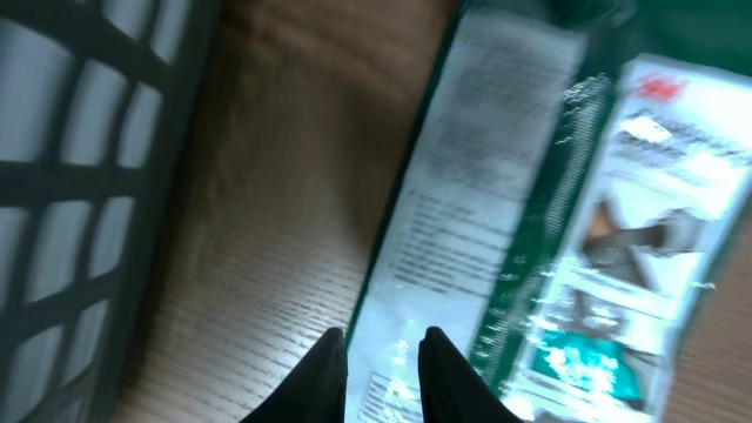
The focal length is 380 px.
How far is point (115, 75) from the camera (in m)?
0.098
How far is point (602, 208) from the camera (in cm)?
15.0
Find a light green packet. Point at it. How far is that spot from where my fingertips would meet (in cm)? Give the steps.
Where the fingertips would meet: pixel (374, 347), depth ≈ 9.5 cm
Light green packet: pixel (555, 210), depth ≈ 15.3 cm
Forward = object depth - fingertip depth = 15.3 - 9.5 = 5.8 cm
Right of the fingertips ≈ 7.2 cm
Down from the fingertips ≈ -3.4 cm
Total distance = √(forward² + right² + down²) = √(5.8² + 7.2² + (-3.4)²) = 9.9 cm
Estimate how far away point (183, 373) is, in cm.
17.8
